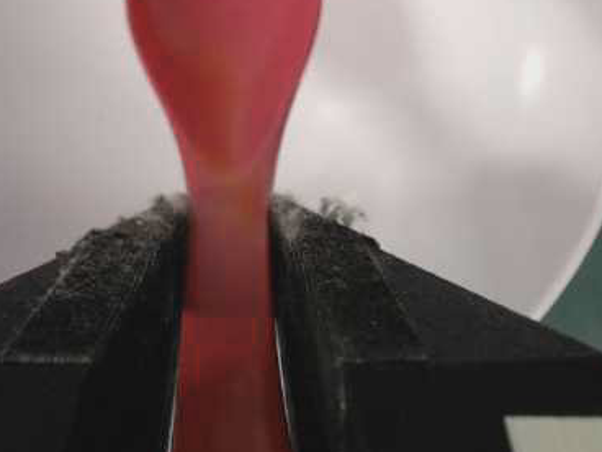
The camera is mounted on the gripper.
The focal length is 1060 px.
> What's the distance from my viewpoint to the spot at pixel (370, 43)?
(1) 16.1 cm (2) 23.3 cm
2
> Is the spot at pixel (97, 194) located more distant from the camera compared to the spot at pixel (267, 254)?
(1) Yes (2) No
1
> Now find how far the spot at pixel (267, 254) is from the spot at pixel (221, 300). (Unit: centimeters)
1.0 cm
